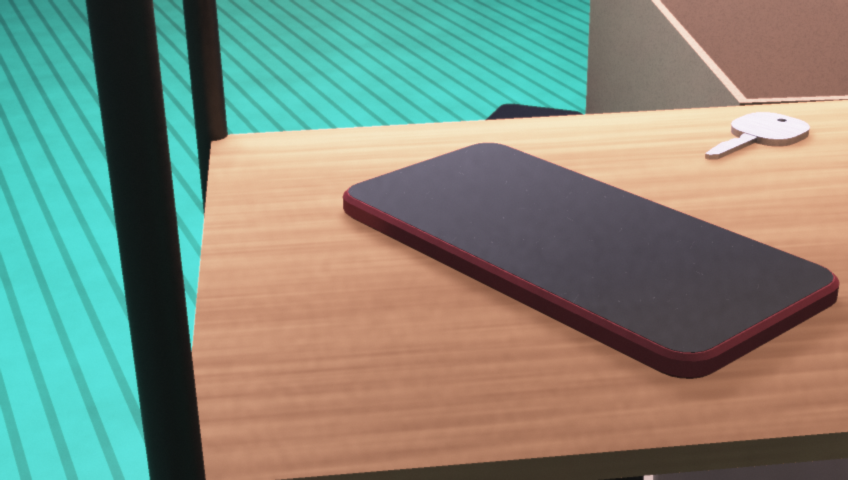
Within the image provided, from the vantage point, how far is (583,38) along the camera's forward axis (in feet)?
4.281

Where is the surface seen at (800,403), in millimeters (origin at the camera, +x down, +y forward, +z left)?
(43, 332, -100)

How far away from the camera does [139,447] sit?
0.652 meters

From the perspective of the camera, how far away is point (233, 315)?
38.0 cm

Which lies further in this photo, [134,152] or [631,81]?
[631,81]

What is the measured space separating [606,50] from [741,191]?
0.495m

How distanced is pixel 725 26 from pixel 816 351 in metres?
0.694

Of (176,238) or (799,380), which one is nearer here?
(176,238)

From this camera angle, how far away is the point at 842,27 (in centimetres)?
101.2

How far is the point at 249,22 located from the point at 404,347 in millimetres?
1070

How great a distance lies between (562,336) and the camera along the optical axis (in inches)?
14.40

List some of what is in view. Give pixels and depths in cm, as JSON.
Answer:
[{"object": "key", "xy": [761, 133], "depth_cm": 50.3}]

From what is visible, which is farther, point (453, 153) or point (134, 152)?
point (453, 153)

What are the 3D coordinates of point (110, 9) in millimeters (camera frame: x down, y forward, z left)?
(-45, 246, 61)

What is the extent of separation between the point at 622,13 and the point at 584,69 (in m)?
0.336

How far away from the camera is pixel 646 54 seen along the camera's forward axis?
807mm

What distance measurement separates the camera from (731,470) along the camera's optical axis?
0.461 meters

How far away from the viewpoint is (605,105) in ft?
3.117
